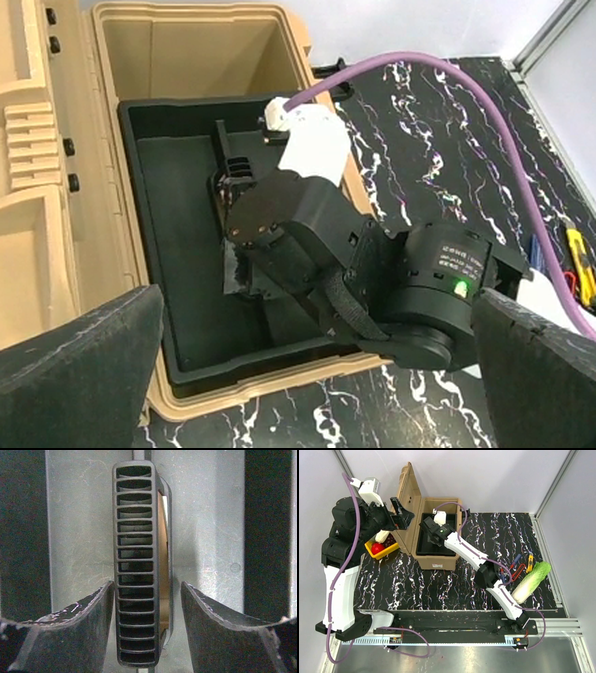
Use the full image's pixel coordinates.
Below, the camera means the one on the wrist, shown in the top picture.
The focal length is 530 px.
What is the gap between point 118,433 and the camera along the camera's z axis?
0.121 meters

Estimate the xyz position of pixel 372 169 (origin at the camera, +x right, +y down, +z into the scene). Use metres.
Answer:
(0.113, -0.081, 0.799)

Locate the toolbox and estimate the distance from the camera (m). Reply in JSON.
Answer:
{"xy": [196, 32], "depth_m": 0.637}

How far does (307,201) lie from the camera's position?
294mm

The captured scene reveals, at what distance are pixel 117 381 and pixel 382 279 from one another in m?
0.226

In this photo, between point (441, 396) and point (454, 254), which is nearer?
point (454, 254)

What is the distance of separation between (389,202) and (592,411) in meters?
0.708

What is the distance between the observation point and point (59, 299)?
195 mm

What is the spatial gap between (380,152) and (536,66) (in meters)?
0.441

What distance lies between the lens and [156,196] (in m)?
0.543

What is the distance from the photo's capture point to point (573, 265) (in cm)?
80.8

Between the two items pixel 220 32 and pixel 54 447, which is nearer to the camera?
pixel 54 447

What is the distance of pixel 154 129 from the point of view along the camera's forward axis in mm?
560

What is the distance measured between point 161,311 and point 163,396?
294 millimetres

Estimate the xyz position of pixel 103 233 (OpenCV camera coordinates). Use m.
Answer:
(-0.162, 0.009, 0.451)

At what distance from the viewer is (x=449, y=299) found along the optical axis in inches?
11.30

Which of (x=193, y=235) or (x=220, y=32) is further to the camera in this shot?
(x=220, y=32)

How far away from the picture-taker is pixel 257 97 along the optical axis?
1.886 ft
